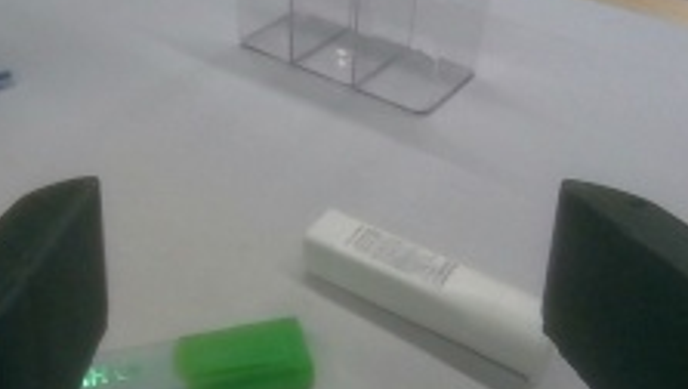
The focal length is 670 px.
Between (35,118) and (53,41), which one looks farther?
(53,41)

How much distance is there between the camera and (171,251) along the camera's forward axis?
260mm

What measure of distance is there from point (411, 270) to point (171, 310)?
3.40 inches

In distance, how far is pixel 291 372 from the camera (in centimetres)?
20.9

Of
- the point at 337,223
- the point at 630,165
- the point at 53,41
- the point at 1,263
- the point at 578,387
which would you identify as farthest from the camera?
the point at 53,41

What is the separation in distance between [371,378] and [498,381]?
1.60 inches

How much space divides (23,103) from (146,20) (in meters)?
0.110

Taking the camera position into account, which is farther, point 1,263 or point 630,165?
point 630,165

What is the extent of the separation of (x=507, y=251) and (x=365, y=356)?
78 millimetres

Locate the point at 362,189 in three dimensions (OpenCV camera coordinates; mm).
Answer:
(7, -2, 295)

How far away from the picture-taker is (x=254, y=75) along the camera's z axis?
1.200ft

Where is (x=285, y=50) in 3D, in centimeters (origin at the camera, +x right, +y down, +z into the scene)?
(-3.3, -8.0, 37.0)

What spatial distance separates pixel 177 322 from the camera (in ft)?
0.766

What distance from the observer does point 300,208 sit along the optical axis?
0.933 ft

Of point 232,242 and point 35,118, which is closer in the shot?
point 232,242

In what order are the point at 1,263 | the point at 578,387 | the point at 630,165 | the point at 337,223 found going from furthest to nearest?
the point at 630,165 > the point at 337,223 > the point at 578,387 > the point at 1,263

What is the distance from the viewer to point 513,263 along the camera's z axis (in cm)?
26.7

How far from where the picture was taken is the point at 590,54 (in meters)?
0.399

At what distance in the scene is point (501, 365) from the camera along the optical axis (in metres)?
0.230

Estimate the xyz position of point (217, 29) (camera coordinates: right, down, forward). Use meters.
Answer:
(-0.079, -0.102, 0.407)

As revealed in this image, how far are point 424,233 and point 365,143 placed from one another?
0.210 ft

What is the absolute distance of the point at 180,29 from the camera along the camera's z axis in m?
0.405

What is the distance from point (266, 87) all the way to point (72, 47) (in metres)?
0.126
